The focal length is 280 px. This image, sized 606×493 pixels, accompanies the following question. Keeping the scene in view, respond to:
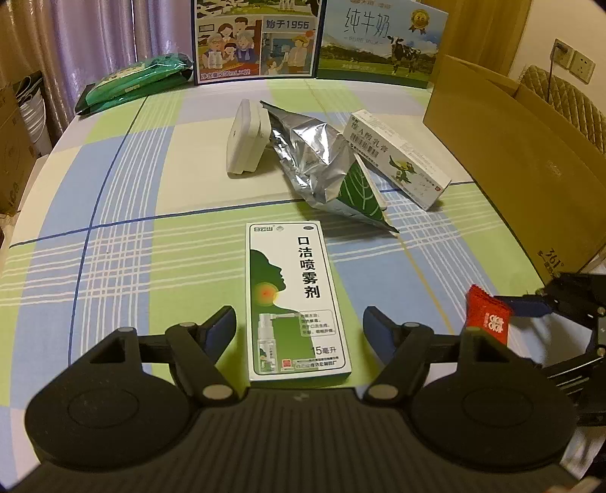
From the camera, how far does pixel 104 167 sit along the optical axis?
0.27 metres

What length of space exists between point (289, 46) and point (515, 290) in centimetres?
49.2

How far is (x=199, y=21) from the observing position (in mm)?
326

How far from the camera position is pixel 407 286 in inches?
8.45

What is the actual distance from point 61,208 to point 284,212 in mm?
250

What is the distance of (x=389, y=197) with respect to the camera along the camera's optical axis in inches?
11.08

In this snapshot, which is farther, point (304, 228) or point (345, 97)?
point (345, 97)

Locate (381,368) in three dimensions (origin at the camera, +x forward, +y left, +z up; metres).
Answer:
(0.171, -0.054, -0.084)

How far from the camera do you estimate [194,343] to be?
8.4cm

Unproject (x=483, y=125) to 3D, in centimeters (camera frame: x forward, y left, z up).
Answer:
(28.2, -23.1, 14.8)

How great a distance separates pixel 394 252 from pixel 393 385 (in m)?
0.18

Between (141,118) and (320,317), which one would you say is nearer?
(320,317)

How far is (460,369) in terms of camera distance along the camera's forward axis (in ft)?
0.21

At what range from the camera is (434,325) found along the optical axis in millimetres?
194

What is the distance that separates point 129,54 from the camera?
890 mm

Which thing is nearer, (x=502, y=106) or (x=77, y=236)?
(x=77, y=236)

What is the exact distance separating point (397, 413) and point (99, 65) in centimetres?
157.3

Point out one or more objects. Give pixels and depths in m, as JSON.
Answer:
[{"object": "open cardboard box", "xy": [511, 152], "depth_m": 0.247}, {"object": "silver foil pouch", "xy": [318, 167], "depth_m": 0.238}, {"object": "long white ointment box", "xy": [398, 159], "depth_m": 0.265}, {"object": "white case", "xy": [246, 140], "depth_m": 0.240}, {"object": "green-and-white spray box", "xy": [295, 288], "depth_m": 0.170}, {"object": "green pack", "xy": [136, 80], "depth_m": 0.356}]
